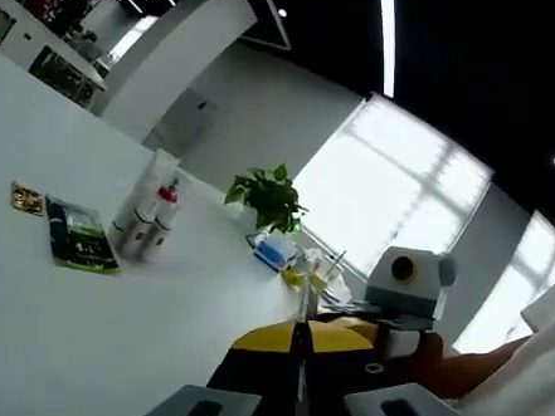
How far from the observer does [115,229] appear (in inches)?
15.13

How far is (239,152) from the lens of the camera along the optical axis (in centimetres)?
304.9

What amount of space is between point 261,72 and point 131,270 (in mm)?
3489

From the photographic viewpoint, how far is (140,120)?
8.330 ft

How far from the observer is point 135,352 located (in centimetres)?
24.0

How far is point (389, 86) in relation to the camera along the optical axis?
2263mm

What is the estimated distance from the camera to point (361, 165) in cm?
268.8

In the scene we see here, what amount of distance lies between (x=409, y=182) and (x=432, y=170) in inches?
12.01

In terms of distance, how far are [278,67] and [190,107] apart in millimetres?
1309

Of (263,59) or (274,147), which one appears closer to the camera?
(274,147)

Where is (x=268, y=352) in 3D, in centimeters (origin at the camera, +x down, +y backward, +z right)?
(5.0, -8.2, -0.4)

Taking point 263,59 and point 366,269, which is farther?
point 263,59

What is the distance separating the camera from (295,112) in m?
2.994

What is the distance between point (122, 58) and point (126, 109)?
2.223ft

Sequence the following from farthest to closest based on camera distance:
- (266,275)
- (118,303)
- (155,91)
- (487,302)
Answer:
(155,91), (487,302), (266,275), (118,303)

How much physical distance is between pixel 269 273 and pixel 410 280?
31.77 inches

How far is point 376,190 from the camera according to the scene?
101.67 inches

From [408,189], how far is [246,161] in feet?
5.933

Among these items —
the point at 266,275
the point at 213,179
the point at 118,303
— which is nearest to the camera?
the point at 118,303

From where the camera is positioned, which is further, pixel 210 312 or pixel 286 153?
pixel 286 153

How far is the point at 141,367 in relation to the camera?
228 mm

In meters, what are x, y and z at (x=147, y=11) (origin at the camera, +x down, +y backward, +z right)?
(-4.497, -4.387, -3.153)

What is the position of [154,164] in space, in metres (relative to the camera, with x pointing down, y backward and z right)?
(-0.066, -0.375, -0.191)
